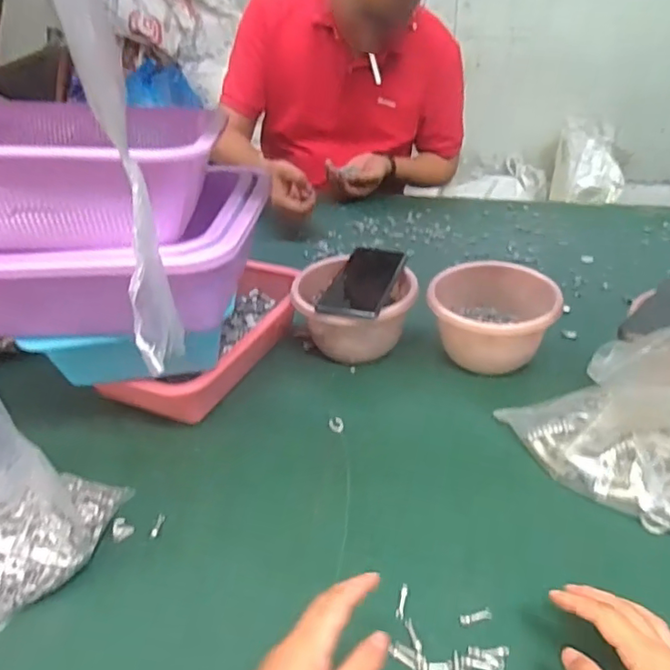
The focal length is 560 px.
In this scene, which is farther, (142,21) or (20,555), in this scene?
(142,21)

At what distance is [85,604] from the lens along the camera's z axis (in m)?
0.444

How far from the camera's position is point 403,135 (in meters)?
1.185

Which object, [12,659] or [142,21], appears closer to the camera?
[12,659]

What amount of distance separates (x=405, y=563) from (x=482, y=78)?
5.636 ft

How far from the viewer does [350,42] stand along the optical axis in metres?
0.988

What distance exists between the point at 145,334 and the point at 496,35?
172.8 centimetres

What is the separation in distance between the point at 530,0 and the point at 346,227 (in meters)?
1.130

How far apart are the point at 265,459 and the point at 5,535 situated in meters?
0.229

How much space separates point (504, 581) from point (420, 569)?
67mm

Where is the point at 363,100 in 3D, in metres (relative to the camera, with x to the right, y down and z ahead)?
(0.059, -0.463, 1.130)

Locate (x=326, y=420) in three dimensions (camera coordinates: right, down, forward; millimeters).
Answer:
(-8, 93, 605)

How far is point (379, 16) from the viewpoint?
3.132 feet

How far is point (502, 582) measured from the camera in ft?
1.421

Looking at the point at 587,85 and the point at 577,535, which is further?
the point at 587,85

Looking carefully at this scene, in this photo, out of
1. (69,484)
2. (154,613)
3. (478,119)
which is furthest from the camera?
(478,119)

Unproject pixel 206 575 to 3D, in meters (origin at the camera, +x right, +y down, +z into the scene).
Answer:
(-0.106, 0.202, 0.466)

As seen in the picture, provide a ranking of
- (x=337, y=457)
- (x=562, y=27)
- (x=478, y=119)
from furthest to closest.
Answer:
(x=478, y=119) > (x=562, y=27) > (x=337, y=457)

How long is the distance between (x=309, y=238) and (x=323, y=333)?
0.364m

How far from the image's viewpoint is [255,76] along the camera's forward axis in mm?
1115

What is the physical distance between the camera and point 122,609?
1.446 feet

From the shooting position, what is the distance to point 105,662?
0.407 meters

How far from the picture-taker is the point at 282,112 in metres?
1.150
